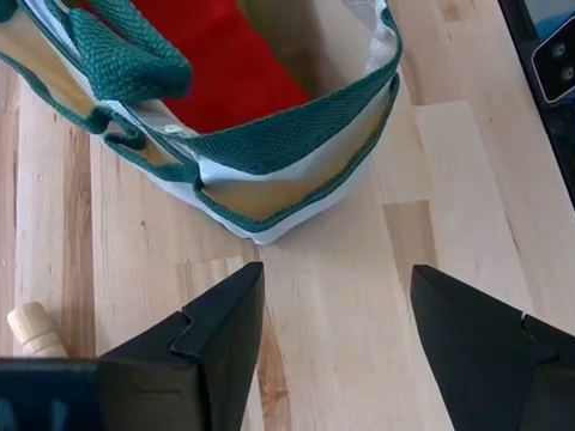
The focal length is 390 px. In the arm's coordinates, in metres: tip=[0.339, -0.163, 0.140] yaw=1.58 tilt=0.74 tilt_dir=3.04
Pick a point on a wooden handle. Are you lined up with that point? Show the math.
Wooden handle: pixel (30, 322)
Going straight down, the gripper lands at: (299, 335)
Gap right in the image ~ -0.150 m
Gap up in the image ~ 0.004 m
Image right, in the arm's axes = (cos(yaw), sin(yaw)) = (cos(1.58), sin(1.58)) = (-0.009, 1.000)
Image up, in the arm's axes = (-sin(yaw), cos(yaw)) = (-1.000, -0.009)
Move = gap right * image right + gap up * image up = -0.150 * (-0.009, 1.000) + 0.004 * (-1.000, -0.009) = (-0.003, -0.150) m
New position = tip + move = (0.339, -0.163) + (-0.003, -0.150) = (0.336, -0.313) m
Distance to move = sqrt((-0.003)**2 + (-0.150)**2) = 0.150 m
Lined up (within 0.02 m)? 0.150 >= 0.02, so no
